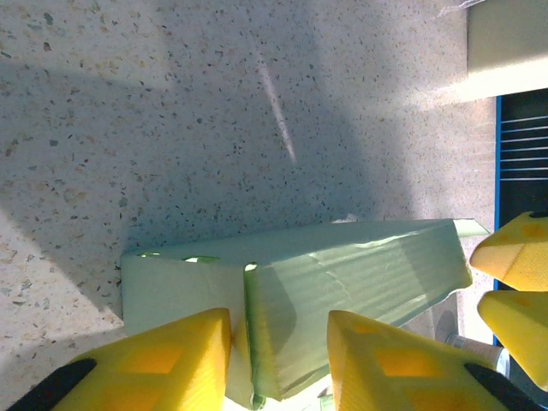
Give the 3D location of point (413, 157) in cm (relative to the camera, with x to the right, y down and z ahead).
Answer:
(15.8, -5.3, 37.5)

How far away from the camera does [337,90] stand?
276 mm

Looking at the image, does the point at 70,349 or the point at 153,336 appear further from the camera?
the point at 70,349

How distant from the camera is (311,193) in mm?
258

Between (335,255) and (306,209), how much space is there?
14.2 centimetres

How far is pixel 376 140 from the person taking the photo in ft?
1.047

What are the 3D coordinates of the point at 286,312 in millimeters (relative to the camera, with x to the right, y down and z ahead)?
(4, 31, 94)

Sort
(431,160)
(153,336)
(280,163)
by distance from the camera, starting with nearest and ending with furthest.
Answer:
(153,336)
(280,163)
(431,160)

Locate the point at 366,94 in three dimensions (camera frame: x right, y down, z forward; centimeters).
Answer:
(8.5, -10.1, 30.5)

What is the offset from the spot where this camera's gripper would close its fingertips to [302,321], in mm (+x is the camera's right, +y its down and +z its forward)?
(7, 0, 5)

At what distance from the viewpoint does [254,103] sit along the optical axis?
217mm

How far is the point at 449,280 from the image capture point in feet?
0.549

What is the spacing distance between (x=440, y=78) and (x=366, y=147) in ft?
0.651

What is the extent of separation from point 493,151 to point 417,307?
57.0 centimetres

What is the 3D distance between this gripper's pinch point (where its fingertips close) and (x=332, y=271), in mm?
28

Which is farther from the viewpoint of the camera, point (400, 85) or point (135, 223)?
point (400, 85)

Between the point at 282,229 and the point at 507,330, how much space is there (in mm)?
131

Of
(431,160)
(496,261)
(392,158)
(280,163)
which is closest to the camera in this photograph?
(496,261)

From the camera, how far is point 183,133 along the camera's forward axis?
18.4 centimetres

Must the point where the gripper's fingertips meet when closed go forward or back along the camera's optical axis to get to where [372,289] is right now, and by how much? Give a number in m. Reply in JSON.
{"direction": "forward", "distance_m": 0.030}

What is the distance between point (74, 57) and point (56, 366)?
13.7 cm

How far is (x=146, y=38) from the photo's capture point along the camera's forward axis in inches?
6.63

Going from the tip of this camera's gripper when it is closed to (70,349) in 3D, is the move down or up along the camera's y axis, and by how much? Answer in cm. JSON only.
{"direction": "down", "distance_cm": 3.2}

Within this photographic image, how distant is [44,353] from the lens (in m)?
0.143

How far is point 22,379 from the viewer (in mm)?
138

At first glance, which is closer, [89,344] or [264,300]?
[264,300]

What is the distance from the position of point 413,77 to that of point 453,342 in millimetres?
354
